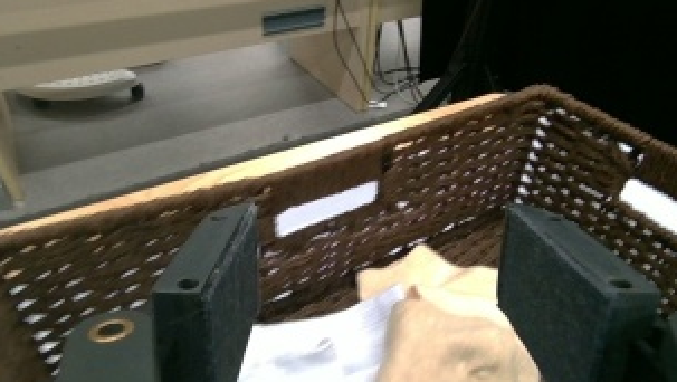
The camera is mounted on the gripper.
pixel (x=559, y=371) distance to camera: 8.0 centimetres
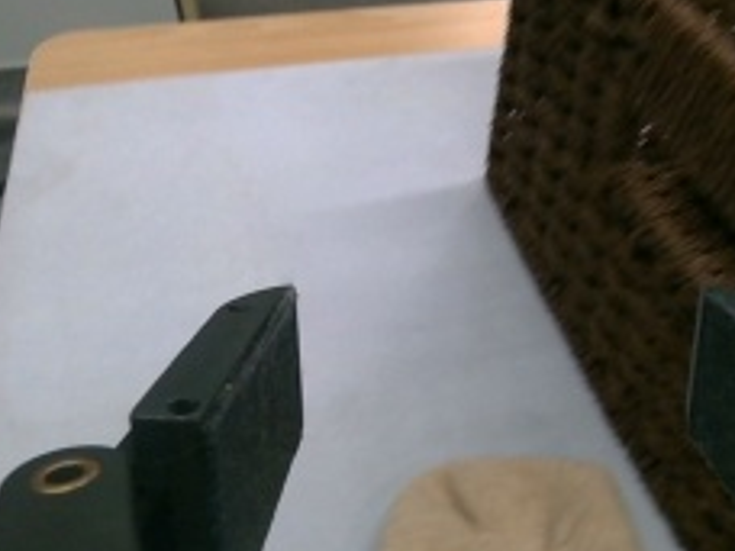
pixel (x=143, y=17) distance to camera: 139.6 centimetres
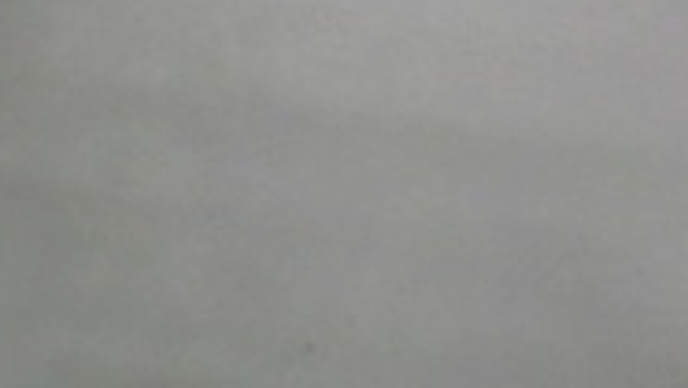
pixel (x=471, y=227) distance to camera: 17.2 centimetres
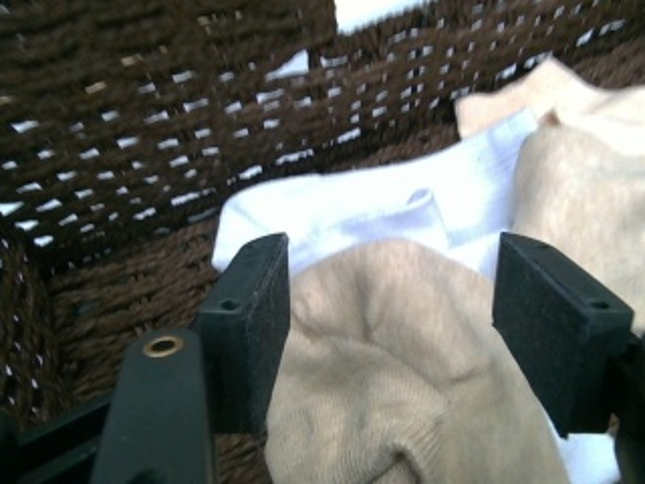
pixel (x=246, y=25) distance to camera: 15.3 centimetres
